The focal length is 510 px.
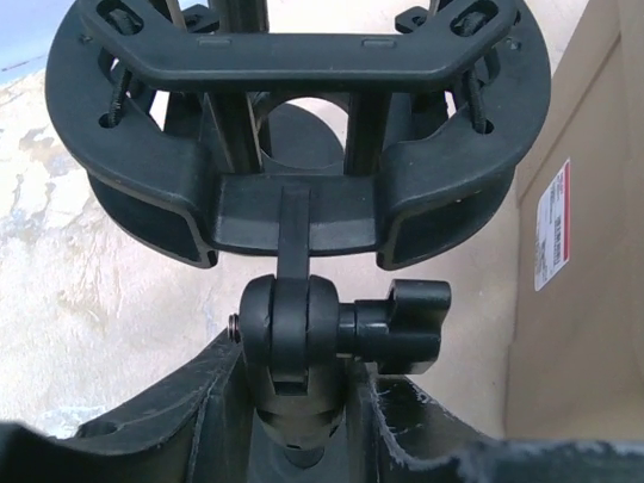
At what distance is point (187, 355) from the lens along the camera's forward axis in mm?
269

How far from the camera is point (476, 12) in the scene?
100mm

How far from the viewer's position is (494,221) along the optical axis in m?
0.32

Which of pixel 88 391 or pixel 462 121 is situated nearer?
pixel 462 121

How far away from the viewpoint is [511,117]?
4.01 inches

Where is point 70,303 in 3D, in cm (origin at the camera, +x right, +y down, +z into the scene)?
(-13.8, 3.4, 28.2)

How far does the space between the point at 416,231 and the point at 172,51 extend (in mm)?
61

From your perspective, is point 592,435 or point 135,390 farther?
point 135,390

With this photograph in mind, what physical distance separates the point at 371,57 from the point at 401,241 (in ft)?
0.13

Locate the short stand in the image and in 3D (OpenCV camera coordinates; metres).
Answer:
[305,216], at (-0.003, -0.005, 0.108)

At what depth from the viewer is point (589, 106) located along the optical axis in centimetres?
21.7

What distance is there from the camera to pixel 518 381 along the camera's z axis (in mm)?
247

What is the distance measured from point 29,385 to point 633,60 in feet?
0.97

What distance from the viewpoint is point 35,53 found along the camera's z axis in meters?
0.38

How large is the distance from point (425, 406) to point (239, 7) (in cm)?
18.1

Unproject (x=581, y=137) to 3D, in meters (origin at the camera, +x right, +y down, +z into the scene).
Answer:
(0.114, -0.045, 0.222)

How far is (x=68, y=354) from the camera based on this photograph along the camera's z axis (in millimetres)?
268

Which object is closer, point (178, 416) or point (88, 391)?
point (178, 416)
